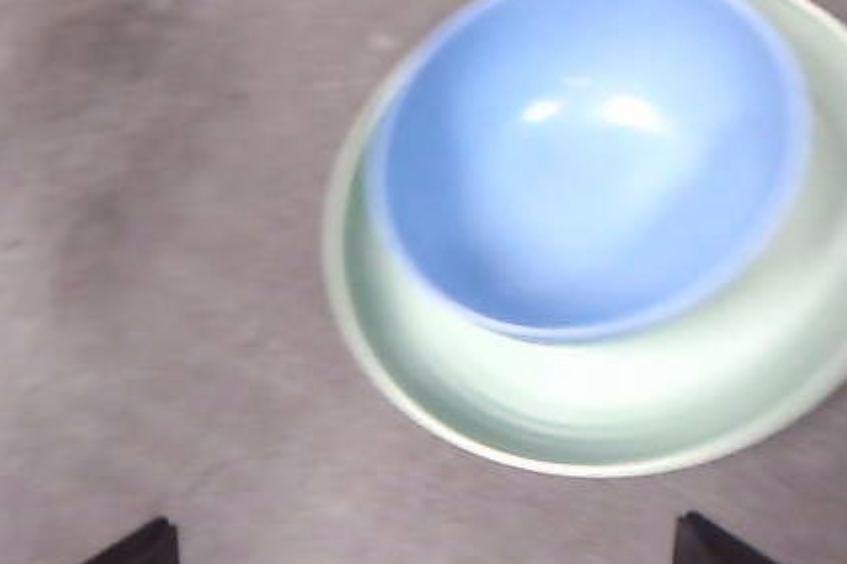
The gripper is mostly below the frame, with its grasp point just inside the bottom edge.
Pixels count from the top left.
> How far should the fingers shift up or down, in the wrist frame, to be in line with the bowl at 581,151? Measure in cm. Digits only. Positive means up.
0.8
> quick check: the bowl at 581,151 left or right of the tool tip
right
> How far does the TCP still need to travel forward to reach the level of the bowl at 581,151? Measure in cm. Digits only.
25.7
